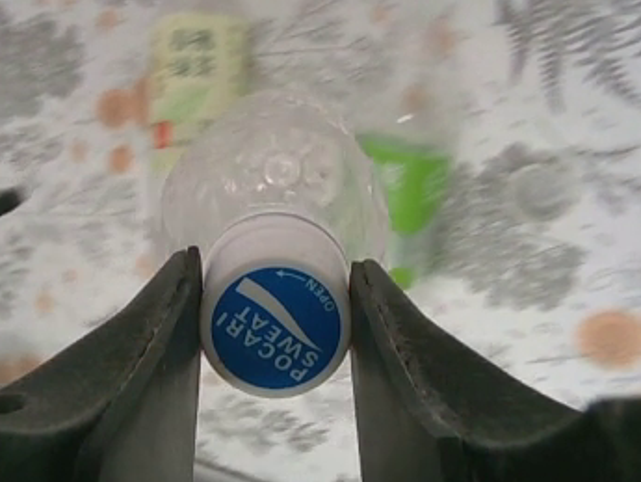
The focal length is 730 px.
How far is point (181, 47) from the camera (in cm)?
44.4
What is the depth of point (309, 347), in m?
0.094
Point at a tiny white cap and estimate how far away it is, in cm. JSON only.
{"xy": [274, 270], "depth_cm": 13.3}
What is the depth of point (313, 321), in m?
0.104
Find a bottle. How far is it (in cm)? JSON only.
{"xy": [266, 224], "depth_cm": 14.2}
